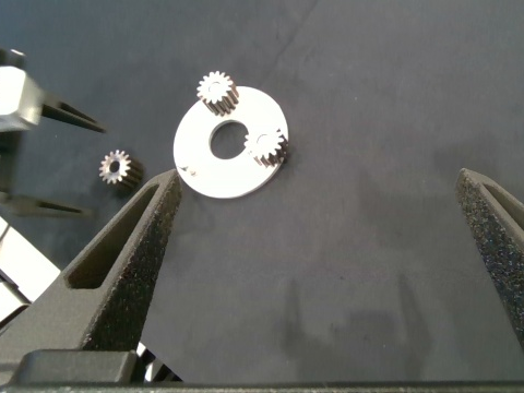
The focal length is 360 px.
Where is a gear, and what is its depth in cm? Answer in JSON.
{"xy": [218, 94], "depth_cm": 39.4}
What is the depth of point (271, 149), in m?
0.37
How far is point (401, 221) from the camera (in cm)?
35.3
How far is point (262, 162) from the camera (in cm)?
37.8
